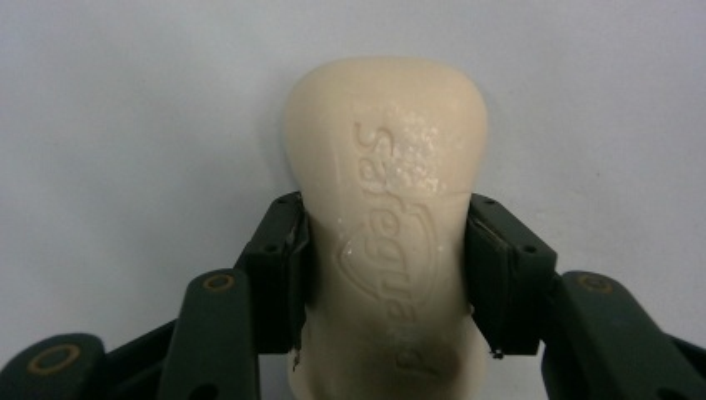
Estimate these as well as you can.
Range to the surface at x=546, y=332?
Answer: It's about 2.8 in away.
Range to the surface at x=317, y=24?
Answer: It's about 4.3 in away.
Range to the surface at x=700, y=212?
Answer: It's about 4.7 in away.
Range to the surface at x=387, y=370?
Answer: It's about 3.1 in away.
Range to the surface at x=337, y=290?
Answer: It's about 3.1 in away.
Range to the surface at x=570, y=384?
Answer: It's about 2.4 in away.
